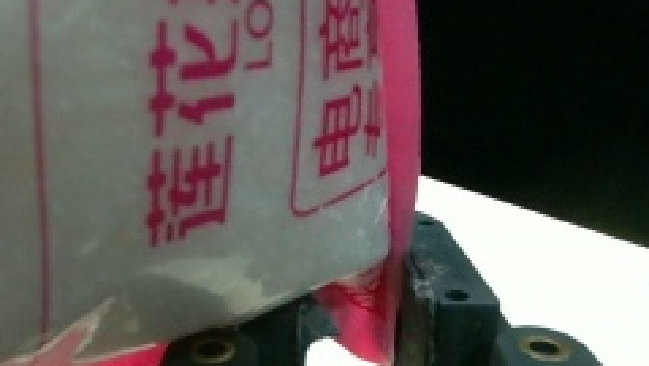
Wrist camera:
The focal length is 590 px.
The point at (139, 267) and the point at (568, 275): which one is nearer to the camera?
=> The point at (139, 267).
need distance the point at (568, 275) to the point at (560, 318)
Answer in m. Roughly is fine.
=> ~0.03 m.
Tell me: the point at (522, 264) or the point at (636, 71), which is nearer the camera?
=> The point at (522, 264).
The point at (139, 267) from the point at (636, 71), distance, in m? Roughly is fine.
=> ~0.44 m.
